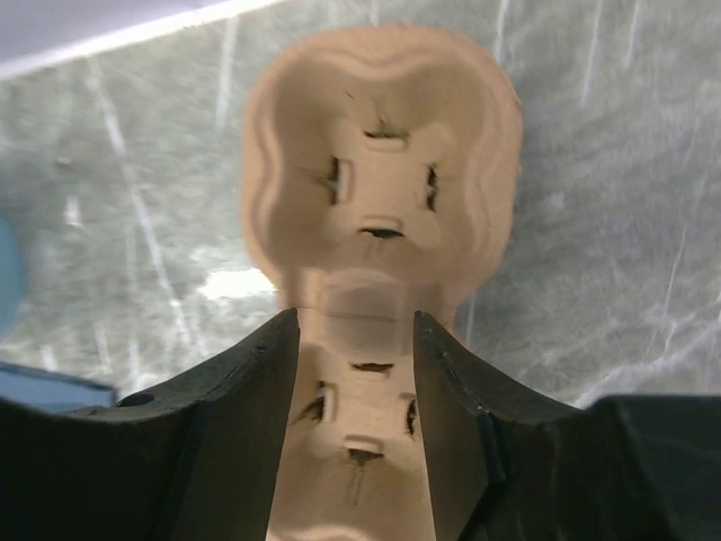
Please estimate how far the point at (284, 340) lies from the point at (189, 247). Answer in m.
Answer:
Approx. 0.155 meters.
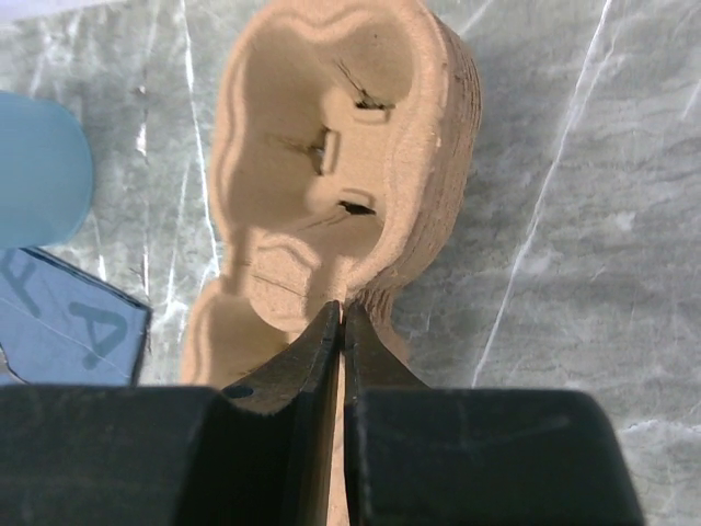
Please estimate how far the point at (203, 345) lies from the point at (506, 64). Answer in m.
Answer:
Approx. 0.185 meters.
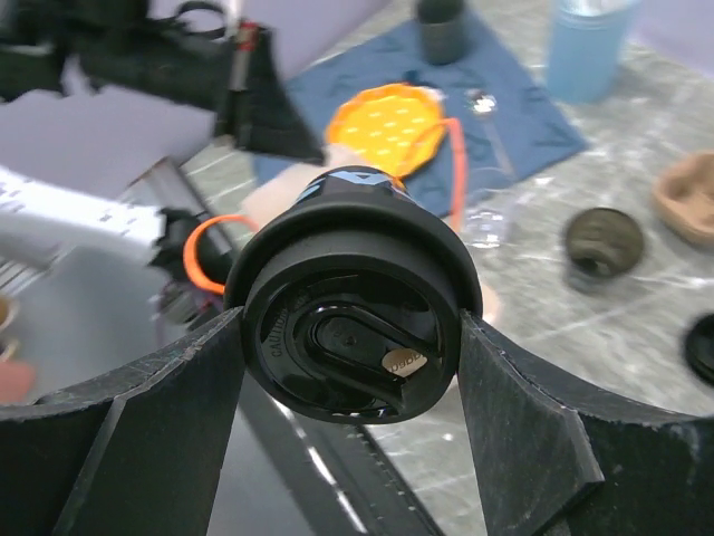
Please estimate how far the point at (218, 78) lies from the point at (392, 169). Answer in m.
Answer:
Approx. 0.398 meters.
